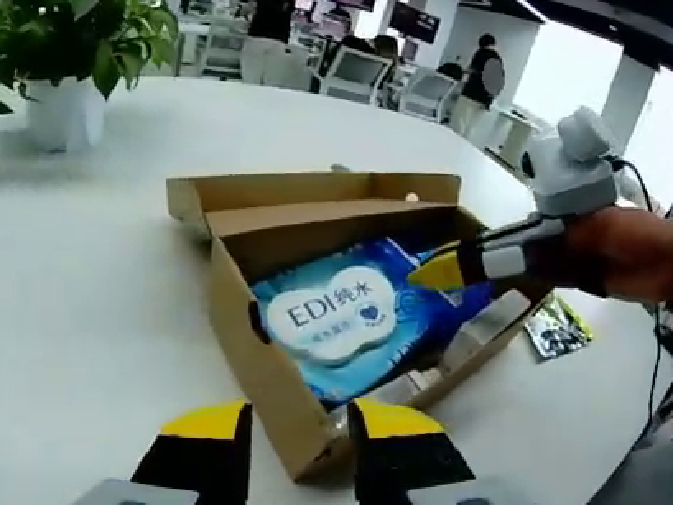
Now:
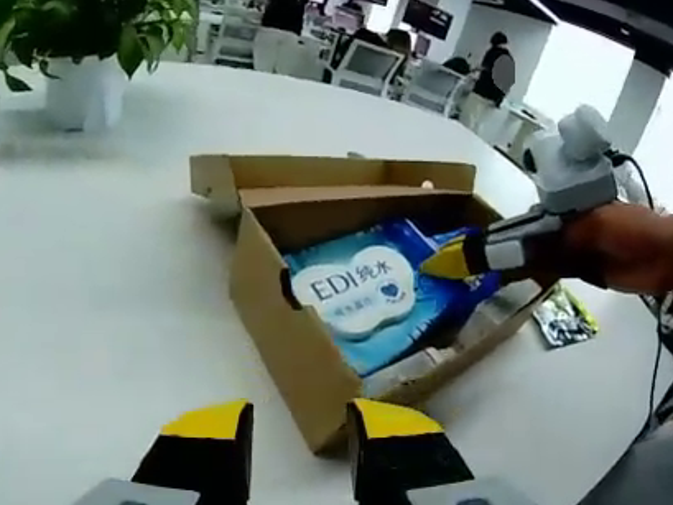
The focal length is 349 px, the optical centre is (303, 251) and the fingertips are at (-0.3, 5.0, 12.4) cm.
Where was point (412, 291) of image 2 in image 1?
[392, 313]
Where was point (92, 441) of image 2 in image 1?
[78, 461]
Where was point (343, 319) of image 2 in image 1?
[320, 346]
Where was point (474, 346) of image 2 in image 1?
[461, 367]
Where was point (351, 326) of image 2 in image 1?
[329, 352]
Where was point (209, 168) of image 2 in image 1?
[183, 192]
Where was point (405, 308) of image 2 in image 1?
[386, 331]
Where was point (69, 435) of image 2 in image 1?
[56, 454]
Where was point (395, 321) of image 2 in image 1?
[375, 345]
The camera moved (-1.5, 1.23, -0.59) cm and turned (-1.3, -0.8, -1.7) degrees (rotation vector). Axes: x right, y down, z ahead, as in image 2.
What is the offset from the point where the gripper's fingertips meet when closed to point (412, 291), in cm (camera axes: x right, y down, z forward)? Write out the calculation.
In image 1: (392, 313)
Lens distortion: small
Corrected for the turn = (392, 313) rotated by (1.3, 0.8, 1.7) degrees = (395, 308)
Parallax in x = 395 - 412 = -17 px
Pixels from centre = 395 - 303 = 92 px
Depth = (focal length * move right - pixels from centre * move ahead) / parallax = (349 * (-1.5) - 92 * (-0.59)) / (-17) = (-523.5 - (-54.28)) / (-17) = -469.22 / (-17) = 27.6 cm
Right of the camera ~ 8.9 cm
Down from the camera ~ 3.3 cm
Offset = (right, down, depth) - fingertips = (8.9, 3.3, 27.6) - (-0.3, 5.0, 12.4) = (9.2, -1.7, 15.2) cm
If I closed now, would that point be between the fingertips? no
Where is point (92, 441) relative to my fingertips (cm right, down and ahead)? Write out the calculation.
In image 1: (78, 461)
Lens distortion: too large to triangulate
Depth ~ 16.5 cm
Right of the camera ~ -13.3 cm
Down from the camera ~ 12.0 cm
Offset = (right, down, depth) - fingertips = (-13.3, 12.0, 16.5) - (-0.3, 5.0, 12.4) = (-13.0, 7.0, 4.1) cm
If I closed now, would that point be between the fingertips? no
